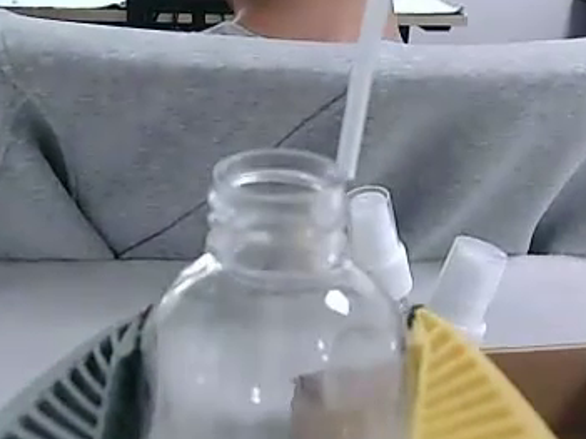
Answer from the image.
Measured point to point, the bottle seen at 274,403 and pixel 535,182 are 14.8 inches apart.
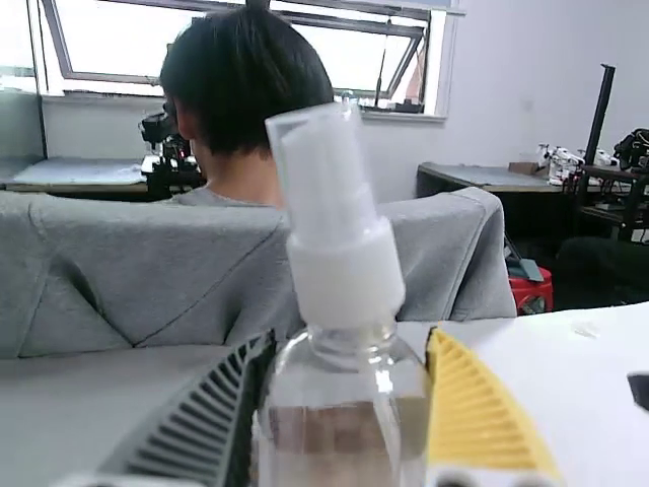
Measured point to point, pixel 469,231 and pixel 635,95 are 104.6 inches apart.
